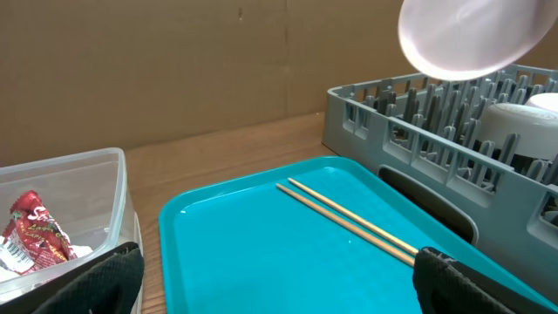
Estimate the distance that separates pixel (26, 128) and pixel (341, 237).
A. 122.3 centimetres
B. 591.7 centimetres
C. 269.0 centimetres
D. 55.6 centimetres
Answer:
D
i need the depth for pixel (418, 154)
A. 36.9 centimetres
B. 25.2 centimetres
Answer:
A
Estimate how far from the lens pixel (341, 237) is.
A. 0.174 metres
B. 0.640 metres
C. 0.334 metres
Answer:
C
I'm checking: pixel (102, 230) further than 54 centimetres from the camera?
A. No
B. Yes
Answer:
A
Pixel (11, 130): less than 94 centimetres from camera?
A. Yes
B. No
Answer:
A
